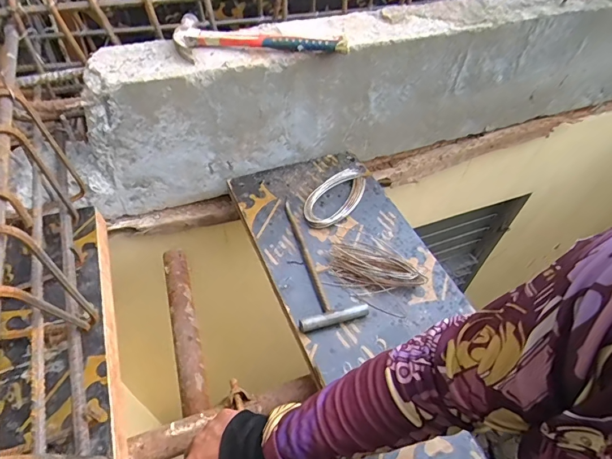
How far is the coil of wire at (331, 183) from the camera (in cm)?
83.4
